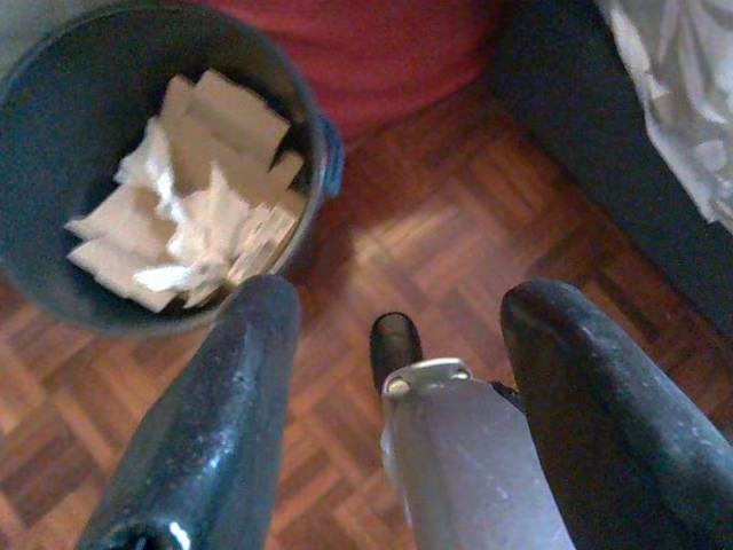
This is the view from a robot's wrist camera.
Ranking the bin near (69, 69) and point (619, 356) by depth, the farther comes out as the bin near (69, 69).
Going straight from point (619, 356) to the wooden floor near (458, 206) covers 0.613m.
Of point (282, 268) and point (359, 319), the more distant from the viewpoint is point (359, 319).
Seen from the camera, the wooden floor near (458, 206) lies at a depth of 0.664m.
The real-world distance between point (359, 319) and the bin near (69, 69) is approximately 0.429m.
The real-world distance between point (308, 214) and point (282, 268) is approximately 0.048m.
